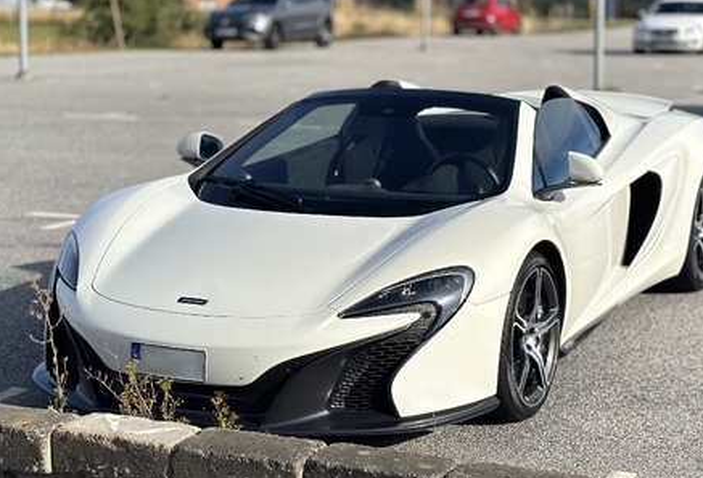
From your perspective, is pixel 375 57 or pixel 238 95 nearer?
pixel 238 95

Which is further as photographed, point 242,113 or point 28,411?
point 242,113

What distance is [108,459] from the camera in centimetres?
445

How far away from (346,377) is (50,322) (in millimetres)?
1233

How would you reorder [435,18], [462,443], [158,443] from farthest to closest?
[435,18] > [462,443] > [158,443]

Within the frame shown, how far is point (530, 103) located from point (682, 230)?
114cm

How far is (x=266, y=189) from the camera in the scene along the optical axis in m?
6.00

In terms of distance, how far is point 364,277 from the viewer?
5.07m

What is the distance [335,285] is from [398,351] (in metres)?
0.37

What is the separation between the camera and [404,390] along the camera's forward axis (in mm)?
4837

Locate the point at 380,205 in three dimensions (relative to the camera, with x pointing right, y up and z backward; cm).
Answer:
(11, 13, -576)

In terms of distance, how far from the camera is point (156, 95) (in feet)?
71.0

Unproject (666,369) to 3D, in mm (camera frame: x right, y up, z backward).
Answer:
(1348, -557, -6324)

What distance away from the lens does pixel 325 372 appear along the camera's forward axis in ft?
15.9

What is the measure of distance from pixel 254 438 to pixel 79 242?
159 centimetres

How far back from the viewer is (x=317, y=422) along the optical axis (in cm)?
482

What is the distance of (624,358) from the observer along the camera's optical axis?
6526 millimetres

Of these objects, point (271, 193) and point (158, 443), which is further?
point (271, 193)

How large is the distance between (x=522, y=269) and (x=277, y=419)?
110cm

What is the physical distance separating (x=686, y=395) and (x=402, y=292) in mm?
1570

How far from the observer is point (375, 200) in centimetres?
582

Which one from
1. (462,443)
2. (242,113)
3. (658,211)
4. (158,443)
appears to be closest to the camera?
(158,443)

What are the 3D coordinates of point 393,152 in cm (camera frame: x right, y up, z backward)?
(17, 36, -617)
